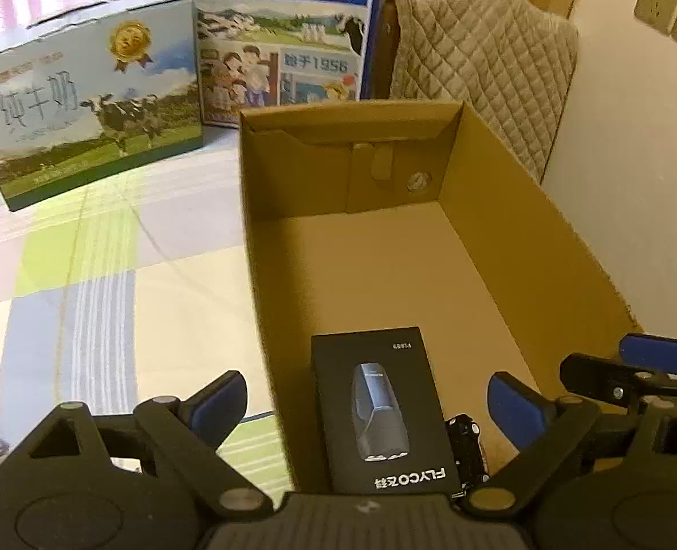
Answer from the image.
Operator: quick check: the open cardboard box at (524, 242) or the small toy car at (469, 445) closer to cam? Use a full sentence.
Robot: In the comparison between the open cardboard box at (524, 242) and the small toy car at (469, 445), the closer to the camera is the small toy car.
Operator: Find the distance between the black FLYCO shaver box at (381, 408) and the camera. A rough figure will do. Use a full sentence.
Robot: The black FLYCO shaver box at (381, 408) sits 260 millimetres from the camera.
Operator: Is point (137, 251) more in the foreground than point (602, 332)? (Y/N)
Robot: N.
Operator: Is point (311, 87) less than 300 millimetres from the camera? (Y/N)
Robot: N.
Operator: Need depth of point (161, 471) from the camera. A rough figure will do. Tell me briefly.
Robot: The camera sees point (161, 471) at a depth of 71 millimetres.
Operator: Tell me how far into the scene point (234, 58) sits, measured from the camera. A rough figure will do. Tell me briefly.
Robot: Looking through the camera, point (234, 58) is about 458 millimetres away.
